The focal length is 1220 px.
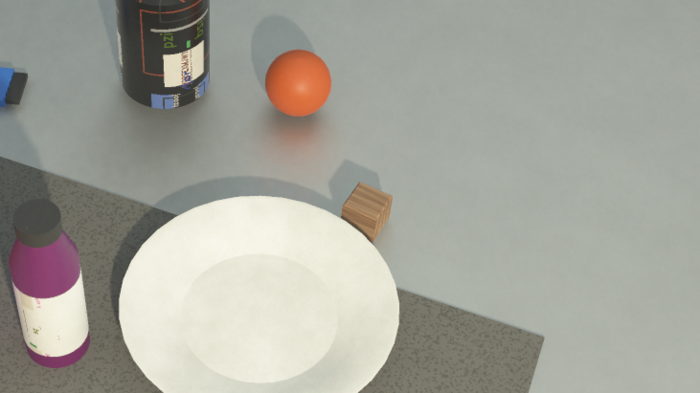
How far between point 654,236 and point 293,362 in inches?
12.75

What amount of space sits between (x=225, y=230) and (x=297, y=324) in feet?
0.32

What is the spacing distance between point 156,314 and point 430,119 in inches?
12.40

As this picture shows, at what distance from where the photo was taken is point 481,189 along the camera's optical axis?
101.9 centimetres

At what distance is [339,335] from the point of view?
0.90m

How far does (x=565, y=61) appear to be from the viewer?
3.714 ft

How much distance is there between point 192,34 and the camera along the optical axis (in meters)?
0.99

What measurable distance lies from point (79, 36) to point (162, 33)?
0.15 meters

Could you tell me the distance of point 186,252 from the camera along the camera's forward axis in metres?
0.93

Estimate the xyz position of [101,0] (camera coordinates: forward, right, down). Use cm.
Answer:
(113.3, -23.0, -18.2)

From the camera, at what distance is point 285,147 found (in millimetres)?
1031

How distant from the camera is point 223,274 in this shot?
3.053 feet

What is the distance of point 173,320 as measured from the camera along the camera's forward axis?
0.90 meters

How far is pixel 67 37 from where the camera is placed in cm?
109.6

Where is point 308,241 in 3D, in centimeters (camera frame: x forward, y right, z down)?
(95.0, -3.2, 3.5)

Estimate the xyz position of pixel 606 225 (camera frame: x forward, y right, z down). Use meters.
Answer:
(1.006, 0.210, 0.024)
